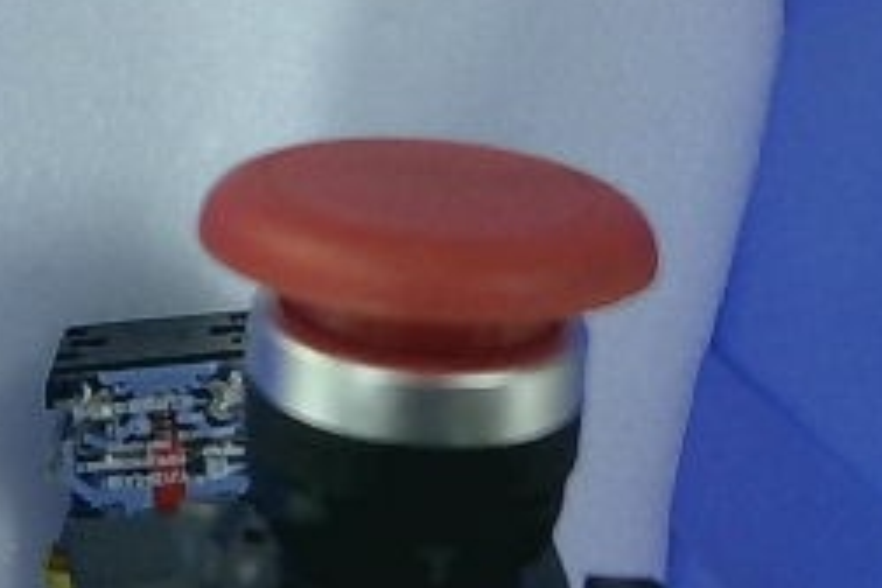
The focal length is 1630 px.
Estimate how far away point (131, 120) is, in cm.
29.3
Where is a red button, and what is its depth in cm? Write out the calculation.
Pixel: (400, 246)
Endpoints: (211, 252), (656, 252)
Size in pixels = 656 - 211 = 445 px
Physical size ≈ 4.2 cm
Depth = focal length · physical size / size in pixels = 1630 · 4.2 / 445 = 15.4 cm
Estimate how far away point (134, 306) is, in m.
0.297
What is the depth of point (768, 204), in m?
0.293
